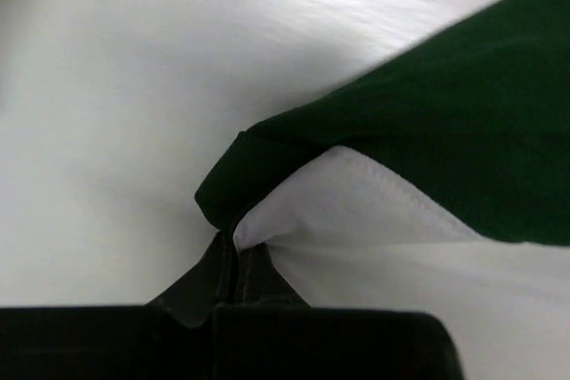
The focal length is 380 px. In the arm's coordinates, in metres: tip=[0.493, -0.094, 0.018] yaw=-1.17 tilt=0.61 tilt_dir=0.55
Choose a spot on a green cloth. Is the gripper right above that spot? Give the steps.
Green cloth: at (466, 114)
Spot straight below the gripper: (242, 242)
Gap right in the image: about 0.073 m
Gap up in the image: about 0.050 m
Image right, in the arm's axes = (cos(yaw), sin(yaw)) = (cos(-1.17), sin(-1.17)) = (0.390, -0.921)
Image up, in the arm's axes = (-sin(yaw), cos(yaw)) = (0.921, 0.390)
Move = gap right * image right + gap up * image up = 0.073 * (0.390, -0.921) + 0.050 * (0.921, 0.390) = (0.075, -0.048) m
New position = tip + move = (0.493, -0.094) + (0.075, -0.048) = (0.568, -0.142) m
Length of the move = sqrt(0.075^2 + (-0.048)^2) = 0.089 m
Lined up (within 0.02 m)? 0.089 >= 0.02, so no
